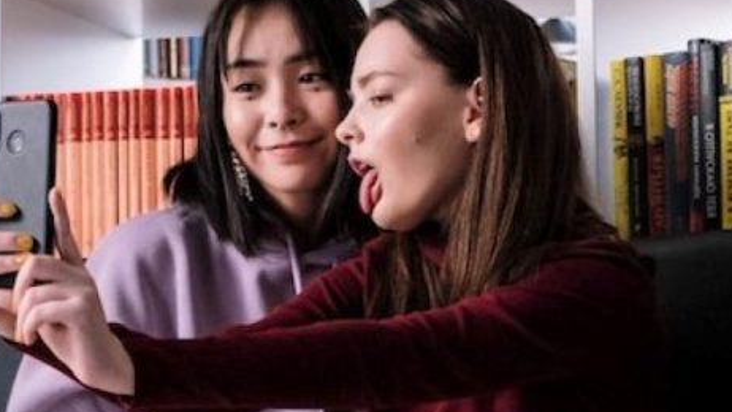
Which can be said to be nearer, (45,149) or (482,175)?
(45,149)

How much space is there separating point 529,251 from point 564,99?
0.17 m

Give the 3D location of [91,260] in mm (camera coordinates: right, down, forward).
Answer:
(-303, 60, 1969)

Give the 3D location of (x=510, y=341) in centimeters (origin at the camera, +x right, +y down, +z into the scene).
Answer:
(12, 11, 145)

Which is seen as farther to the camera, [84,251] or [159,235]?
[84,251]

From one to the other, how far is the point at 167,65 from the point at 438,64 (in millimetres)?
1376

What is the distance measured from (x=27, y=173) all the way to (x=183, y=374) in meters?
0.21

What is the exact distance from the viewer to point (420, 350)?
1.41 m

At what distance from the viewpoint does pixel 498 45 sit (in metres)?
1.65

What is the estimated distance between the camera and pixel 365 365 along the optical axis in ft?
4.54

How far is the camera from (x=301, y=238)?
197 centimetres

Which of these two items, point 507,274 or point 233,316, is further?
point 233,316

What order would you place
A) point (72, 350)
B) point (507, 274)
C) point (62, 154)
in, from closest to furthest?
point (72, 350) < point (507, 274) < point (62, 154)

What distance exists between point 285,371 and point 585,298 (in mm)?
293

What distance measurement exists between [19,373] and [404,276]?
1.62 ft

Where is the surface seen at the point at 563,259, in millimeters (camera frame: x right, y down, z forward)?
(173, 47, 1561)

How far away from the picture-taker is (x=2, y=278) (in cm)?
136

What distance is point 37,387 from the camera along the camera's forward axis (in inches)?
73.3

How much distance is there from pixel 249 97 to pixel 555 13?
2.63 feet

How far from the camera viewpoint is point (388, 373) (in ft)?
4.57

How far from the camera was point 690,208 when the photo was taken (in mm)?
2003

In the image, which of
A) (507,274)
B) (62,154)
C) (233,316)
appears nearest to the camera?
(507,274)

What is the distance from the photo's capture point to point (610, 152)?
2141 millimetres
